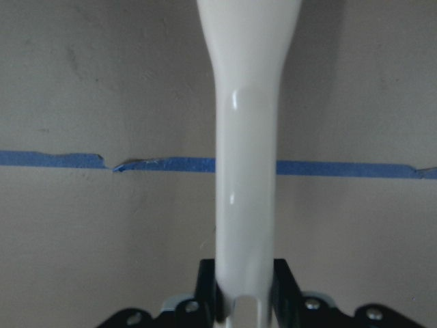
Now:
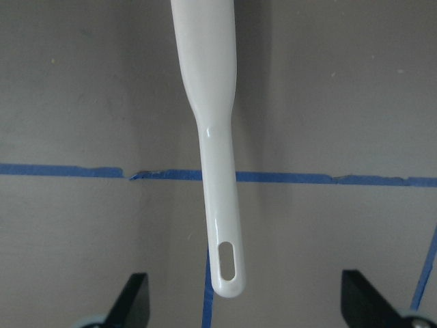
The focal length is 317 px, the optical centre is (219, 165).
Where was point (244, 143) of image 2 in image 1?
[287, 118]
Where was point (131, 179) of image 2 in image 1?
[116, 171]
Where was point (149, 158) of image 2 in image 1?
[140, 140]
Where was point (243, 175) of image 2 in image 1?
[282, 165]
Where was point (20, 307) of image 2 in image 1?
out of view
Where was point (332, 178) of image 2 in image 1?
[416, 170]
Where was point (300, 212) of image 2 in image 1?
[361, 216]
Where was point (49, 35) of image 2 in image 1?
out of view
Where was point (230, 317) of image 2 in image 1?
out of view
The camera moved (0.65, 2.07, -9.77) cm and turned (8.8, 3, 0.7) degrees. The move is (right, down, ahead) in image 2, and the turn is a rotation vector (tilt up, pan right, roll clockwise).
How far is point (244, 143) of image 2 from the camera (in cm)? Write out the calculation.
Match in image 1: (287, 118)
Lens distortion: small
Corrected for the turn = (287, 118) rotated by (-8.8, -3, -0.7) degrees = (269, 167)
Shift in x = 269 - 244 = 25 px
Pixels from centre = 269 - 219 = 50 px
Depth = (focal length · move right - pixels from centre · move ahead) / shift = (317 · 0.65 - 50 · (-9.77)) / 25 = (206.05 - (-488.5)) / 25 = 694.55 / 25 = 27.8 cm
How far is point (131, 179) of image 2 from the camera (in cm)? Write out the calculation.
Match in image 1: (116, 171)
Lens distortion: small
Corrected for the turn = (116, 171) rotated by (-8.8, -3, -0.7) degrees = (96, 222)
Shift in y = 222 - 179 = 43 px
Pixels from centre = 222 - 165 = 57 px
Depth = (focal length · move down - pixels from centre · move ahead) / shift = (317 · 2.07 - 57 · (-9.77)) / 43 = (656.19 - (-556.89)) / 43 = 1213.08 / 43 = 28.2 cm
